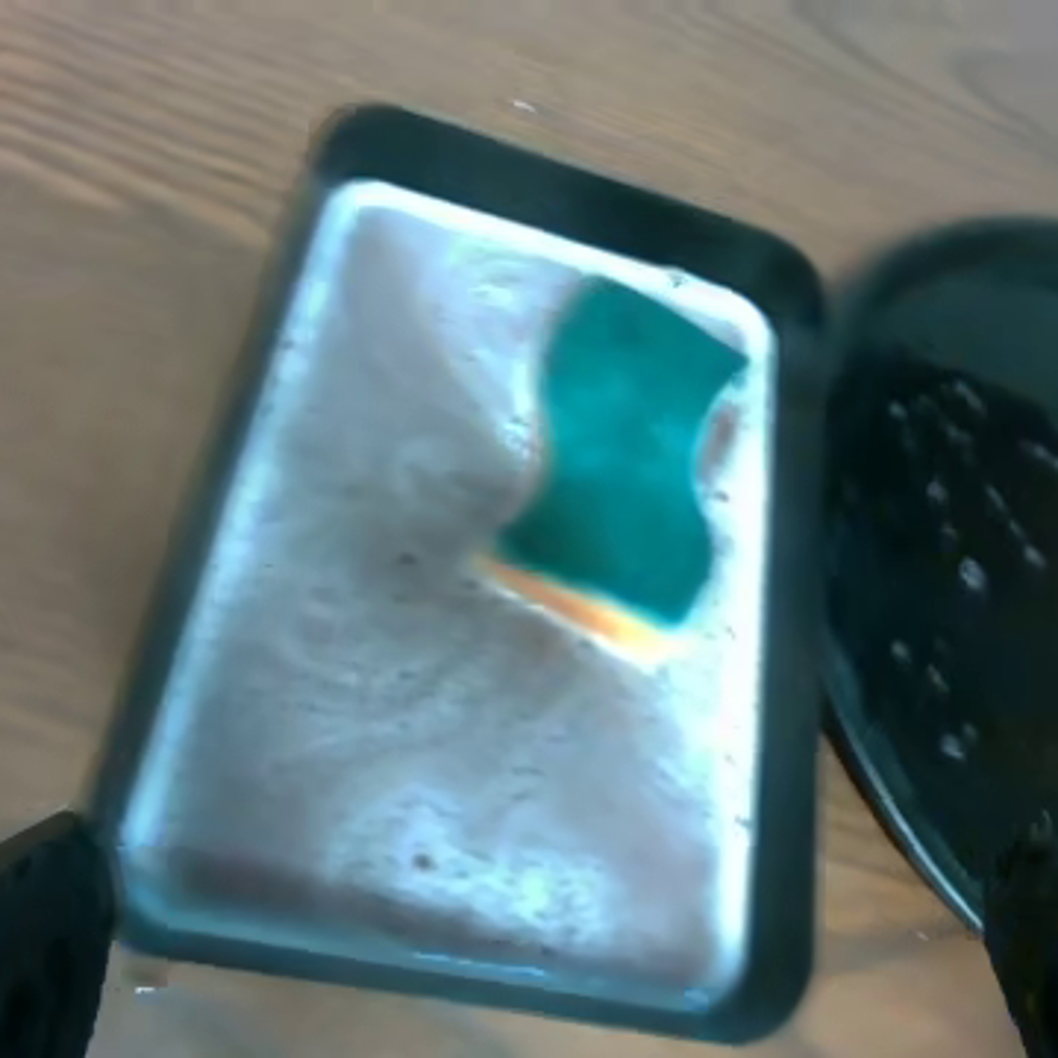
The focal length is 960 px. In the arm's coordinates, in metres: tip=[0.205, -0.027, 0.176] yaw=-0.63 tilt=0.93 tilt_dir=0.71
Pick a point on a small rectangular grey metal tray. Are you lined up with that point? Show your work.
Small rectangular grey metal tray: at (365, 677)
Where the gripper would land if it went straight down: (342, 937)
Gap right in the image ≈ 0.000 m
Gap up in the image ≈ 0.071 m
Image right, in the arm's axes = (cos(yaw), sin(yaw)) = (cos(-0.63), sin(-0.63)) = (0.808, -0.589)
Image up, in the arm's axes = (-sin(yaw), cos(yaw)) = (0.589, 0.808)
Move = gap right × image right + gap up × image up = 0.000 × (0.808, -0.589) + 0.071 × (0.589, 0.808) = (0.042, 0.057) m
Target = tip + move = (0.205, -0.027) + (0.042, 0.057) = (0.247, 0.030) m
Distance to move = √(0.042² + 0.057²) = 0.071 m
Lined up (within 0.02 m)? 0.071 ≥ 0.02, so no
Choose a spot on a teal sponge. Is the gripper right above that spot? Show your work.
Teal sponge: at (627, 456)
Where the gripper would land if it went straight down: (342, 937)
Gap right in the image ≈ 0.073 m
Gap up in the image ≈ 0.144 m
Image right, in the arm's axes = (cos(yaw), sin(yaw)) = (cos(-0.63), sin(-0.63)) = (0.808, -0.589)
Image up, in the arm's axes = (-sin(yaw), cos(yaw)) = (0.589, 0.808)
Move = gap right × image right + gap up × image up = 0.073 × (0.808, -0.589) + 0.144 × (0.589, 0.808) = (0.144, 0.073) m
Target = tip + move = (0.205, -0.027) + (0.144, 0.073) = (0.349, 0.046) m
Distance to move = √(0.144² + 0.073²) = 0.161 m
Lined up (within 0.02 m)? 0.161 ≥ 0.02, so no
